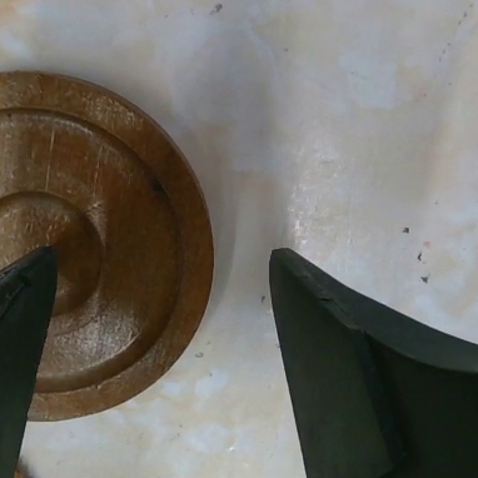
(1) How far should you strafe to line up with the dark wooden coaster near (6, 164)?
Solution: left: 4.6cm
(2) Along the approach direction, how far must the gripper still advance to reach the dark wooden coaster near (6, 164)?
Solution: 1.7cm
